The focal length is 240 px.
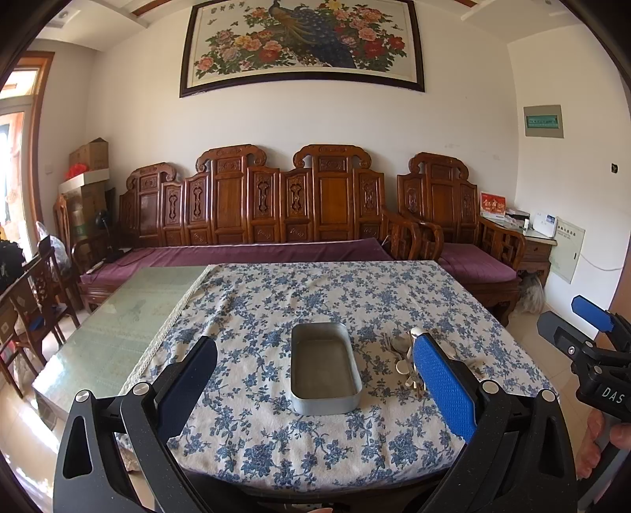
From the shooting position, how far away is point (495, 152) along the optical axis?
1.455 m

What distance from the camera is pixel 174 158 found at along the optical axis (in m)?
1.472

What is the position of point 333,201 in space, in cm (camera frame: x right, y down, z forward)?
(11.8, -44.0, 155.8)

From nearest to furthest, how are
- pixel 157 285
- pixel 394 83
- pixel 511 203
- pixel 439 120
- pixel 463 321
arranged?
pixel 463 321 < pixel 157 285 < pixel 394 83 < pixel 439 120 < pixel 511 203

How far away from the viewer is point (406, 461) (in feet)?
0.895

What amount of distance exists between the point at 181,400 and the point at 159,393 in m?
0.011

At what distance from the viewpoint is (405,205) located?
1571 millimetres

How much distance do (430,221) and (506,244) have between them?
589 millimetres

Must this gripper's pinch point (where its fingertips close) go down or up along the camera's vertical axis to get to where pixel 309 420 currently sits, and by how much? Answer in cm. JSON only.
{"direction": "down", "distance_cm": 22.8}

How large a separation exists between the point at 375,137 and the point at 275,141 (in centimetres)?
69.2

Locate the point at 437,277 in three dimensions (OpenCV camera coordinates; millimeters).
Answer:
(473, 35, 859)

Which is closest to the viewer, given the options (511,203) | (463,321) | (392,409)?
(392,409)

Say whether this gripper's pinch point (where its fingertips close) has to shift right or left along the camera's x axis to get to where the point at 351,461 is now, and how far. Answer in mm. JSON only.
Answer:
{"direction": "right", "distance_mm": 57}

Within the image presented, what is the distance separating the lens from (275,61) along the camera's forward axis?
47.78 inches

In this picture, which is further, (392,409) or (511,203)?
(511,203)

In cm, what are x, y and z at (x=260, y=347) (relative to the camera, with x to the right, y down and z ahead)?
(-12.9, 18.3, 53.6)

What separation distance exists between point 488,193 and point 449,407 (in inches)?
82.27

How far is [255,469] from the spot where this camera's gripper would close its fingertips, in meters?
0.317

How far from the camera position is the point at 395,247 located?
1.322m

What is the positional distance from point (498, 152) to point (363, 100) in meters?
1.246

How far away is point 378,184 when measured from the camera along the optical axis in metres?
1.537

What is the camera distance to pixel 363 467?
27.2cm

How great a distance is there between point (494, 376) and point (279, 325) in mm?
553

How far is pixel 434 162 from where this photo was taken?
4.888 ft

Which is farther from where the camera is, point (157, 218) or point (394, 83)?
point (157, 218)

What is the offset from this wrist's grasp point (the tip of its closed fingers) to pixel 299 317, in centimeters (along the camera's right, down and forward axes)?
(-4.1, 9.7, 52.0)

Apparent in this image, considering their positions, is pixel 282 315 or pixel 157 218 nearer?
pixel 282 315
